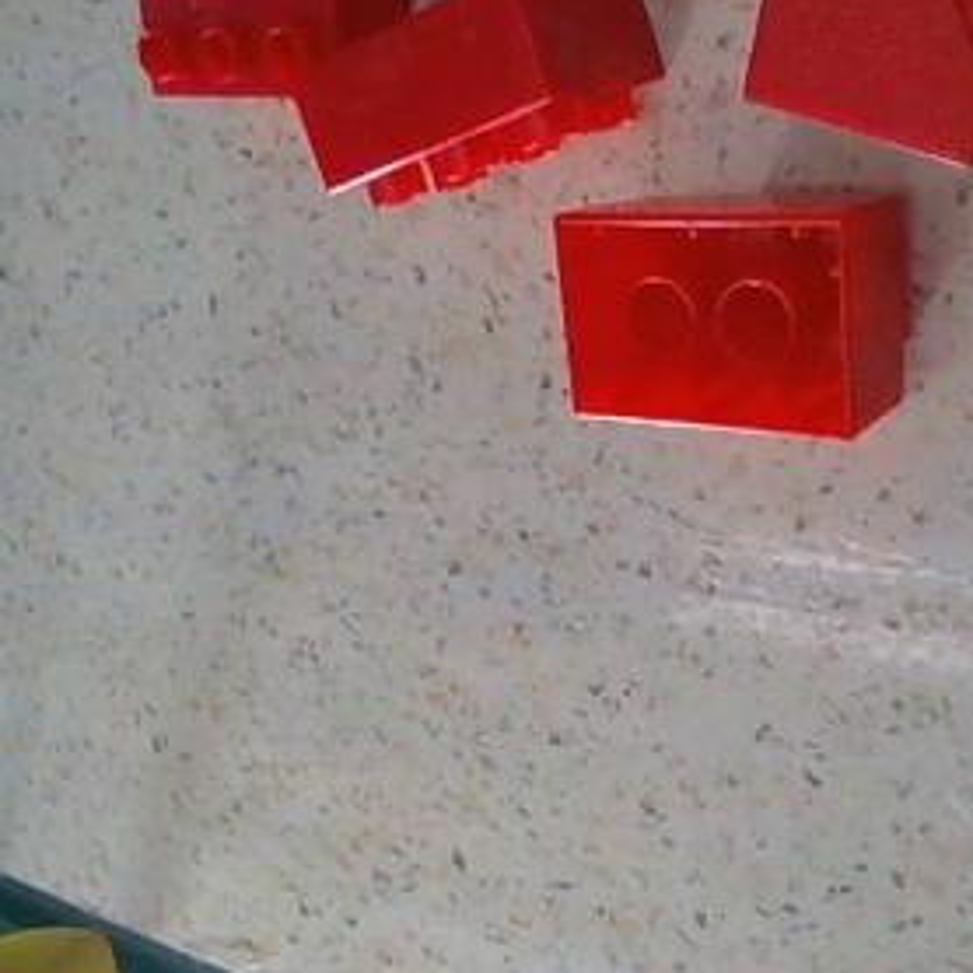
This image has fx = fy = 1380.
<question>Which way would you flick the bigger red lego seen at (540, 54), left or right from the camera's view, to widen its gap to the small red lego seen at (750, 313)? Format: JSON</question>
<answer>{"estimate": "left"}</answer>
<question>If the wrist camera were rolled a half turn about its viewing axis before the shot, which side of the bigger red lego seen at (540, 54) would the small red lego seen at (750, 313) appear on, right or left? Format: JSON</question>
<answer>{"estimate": "left"}</answer>
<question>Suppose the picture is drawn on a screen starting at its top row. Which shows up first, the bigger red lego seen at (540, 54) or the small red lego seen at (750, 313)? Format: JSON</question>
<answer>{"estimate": "the bigger red lego"}</answer>
